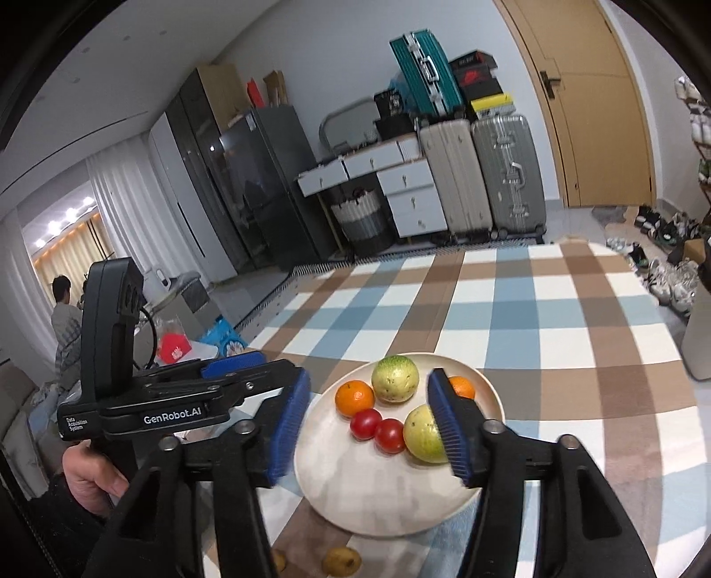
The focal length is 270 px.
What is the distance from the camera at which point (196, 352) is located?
81.4 centimetres

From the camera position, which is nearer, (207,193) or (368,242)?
(368,242)

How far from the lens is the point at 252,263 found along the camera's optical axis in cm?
274.1

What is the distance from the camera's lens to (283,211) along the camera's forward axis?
2050mm

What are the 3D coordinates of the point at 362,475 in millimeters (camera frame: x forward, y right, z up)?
(219, -6, -155)

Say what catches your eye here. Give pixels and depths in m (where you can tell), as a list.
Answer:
- person [64,320]
- cream plate [378,494]: 0.197 m

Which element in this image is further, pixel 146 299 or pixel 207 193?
pixel 207 193

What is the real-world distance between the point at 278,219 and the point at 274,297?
0.66 meters

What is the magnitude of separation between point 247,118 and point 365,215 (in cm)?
126.7

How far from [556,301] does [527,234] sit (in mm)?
1398

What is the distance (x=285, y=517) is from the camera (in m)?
0.20

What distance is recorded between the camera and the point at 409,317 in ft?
1.35

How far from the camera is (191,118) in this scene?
5.914 ft

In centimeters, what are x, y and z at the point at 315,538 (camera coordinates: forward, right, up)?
(17.3, -4.7, -20.3)

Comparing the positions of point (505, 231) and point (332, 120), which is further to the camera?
point (332, 120)

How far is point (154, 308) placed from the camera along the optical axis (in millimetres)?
1087

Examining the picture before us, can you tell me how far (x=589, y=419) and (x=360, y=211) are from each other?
184.7cm

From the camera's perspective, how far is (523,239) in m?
1.43
